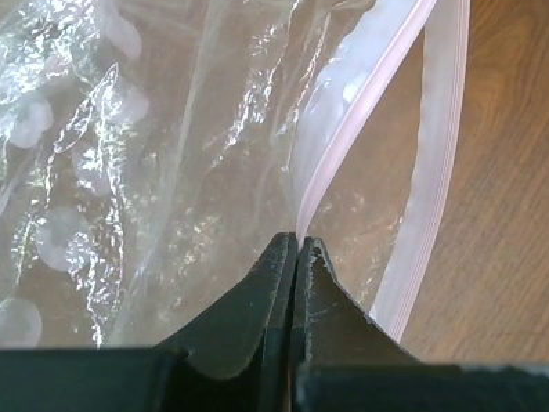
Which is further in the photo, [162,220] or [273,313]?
[162,220]

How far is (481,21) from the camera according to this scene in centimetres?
34.7

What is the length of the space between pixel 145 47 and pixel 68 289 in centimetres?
14.6

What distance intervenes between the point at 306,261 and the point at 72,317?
209 mm

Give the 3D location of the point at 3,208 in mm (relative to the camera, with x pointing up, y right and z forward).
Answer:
(0, -147, 310)

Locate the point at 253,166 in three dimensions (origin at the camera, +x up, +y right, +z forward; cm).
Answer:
(2.2, -1.1, 30.2)

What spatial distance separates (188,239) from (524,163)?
21.2cm

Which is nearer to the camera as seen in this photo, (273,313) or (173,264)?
(273,313)

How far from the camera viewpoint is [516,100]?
33.7 centimetres

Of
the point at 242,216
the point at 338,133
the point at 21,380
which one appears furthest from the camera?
the point at 242,216

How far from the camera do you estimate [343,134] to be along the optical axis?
132mm

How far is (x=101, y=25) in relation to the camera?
33.0 cm

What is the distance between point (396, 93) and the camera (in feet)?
1.084

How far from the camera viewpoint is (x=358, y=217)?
0.317m

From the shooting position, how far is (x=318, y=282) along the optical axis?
0.114 metres

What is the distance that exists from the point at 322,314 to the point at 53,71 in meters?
0.282

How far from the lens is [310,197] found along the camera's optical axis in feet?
0.445
